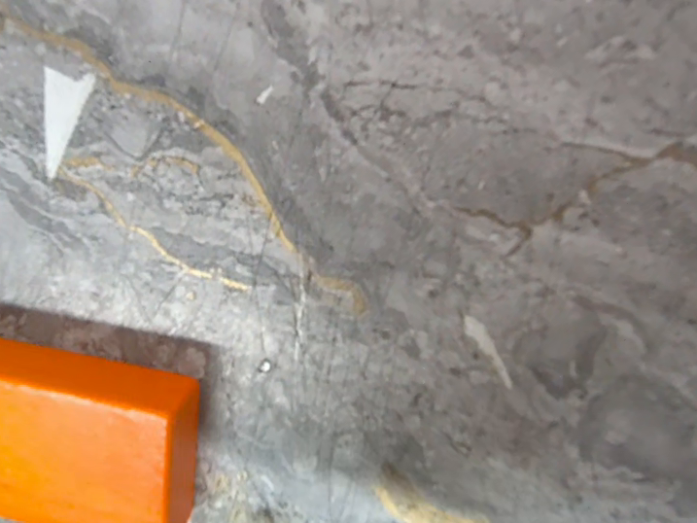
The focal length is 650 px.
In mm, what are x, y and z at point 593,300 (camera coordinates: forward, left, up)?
(109, -38, -6)

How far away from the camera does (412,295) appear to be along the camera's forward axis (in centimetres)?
11.3

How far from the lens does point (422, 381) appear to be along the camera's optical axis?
0.116 meters

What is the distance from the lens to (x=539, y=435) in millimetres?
116

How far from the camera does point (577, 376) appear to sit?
113 millimetres

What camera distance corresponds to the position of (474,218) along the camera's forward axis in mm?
108

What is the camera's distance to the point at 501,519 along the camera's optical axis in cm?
12.1

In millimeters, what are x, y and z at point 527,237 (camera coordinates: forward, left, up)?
(108, -28, 4)

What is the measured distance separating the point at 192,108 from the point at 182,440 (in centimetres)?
5.5

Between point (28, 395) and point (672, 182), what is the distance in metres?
0.111

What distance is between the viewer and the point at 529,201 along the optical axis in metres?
0.106

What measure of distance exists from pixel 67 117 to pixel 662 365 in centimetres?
10.8

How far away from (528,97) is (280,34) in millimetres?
40

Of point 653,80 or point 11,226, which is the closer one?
point 653,80

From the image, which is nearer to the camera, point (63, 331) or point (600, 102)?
point (600, 102)

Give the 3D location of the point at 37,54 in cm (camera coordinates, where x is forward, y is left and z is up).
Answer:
(11.1, 5.6, 3.4)

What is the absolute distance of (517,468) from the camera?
118 mm

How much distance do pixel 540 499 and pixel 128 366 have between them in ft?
0.254

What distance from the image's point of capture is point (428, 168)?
0.107 metres
